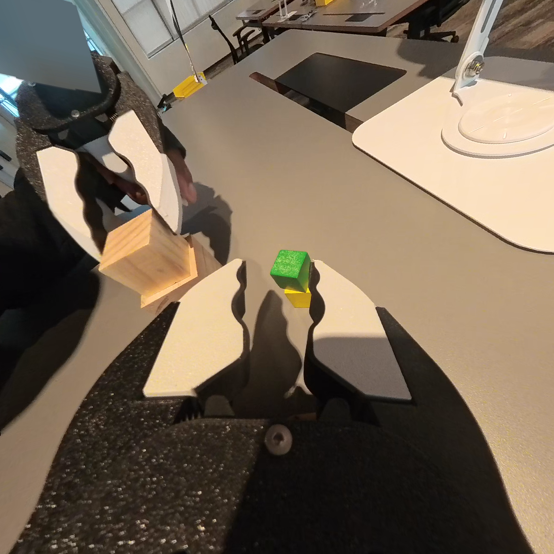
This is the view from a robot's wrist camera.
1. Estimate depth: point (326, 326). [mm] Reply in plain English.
Maybe 81mm.
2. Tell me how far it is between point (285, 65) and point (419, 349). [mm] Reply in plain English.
Looks like 613mm.
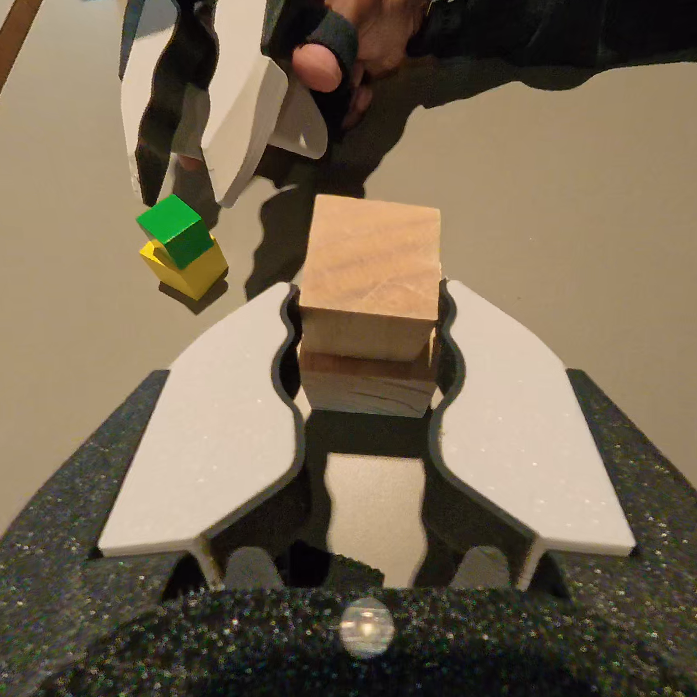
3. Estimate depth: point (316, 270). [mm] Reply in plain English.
Maybe 126mm.
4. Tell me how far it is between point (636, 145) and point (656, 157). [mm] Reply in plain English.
Looks like 14mm.
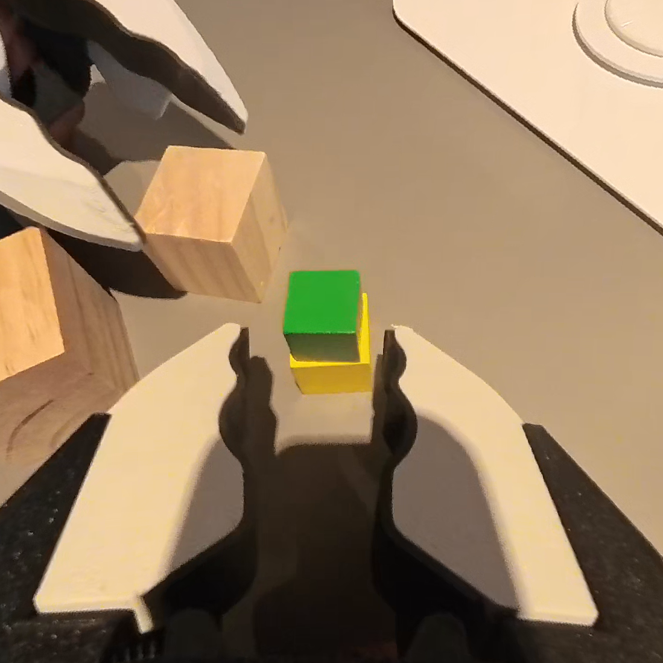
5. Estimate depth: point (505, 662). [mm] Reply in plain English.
Maybe 59mm.
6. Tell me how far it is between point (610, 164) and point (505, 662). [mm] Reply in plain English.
Looks like 193mm.
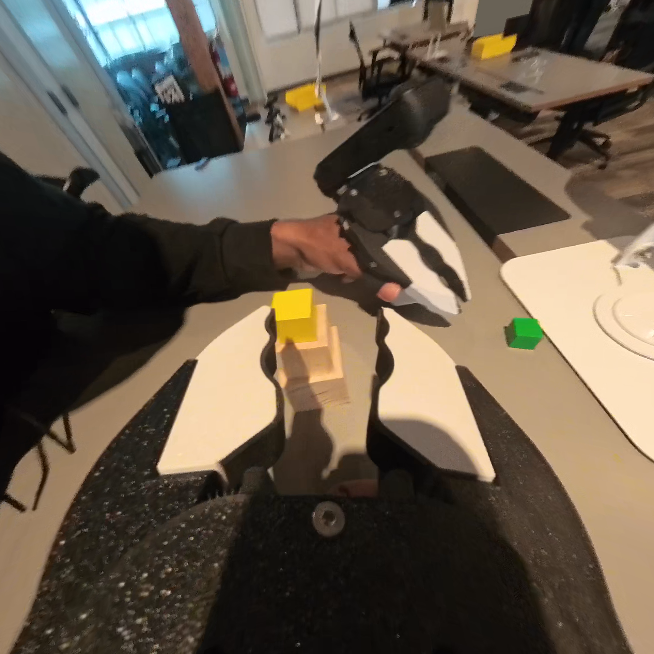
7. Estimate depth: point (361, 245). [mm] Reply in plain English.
Maybe 231mm.
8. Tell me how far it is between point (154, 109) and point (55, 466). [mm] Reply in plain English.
Looks like 5722mm.
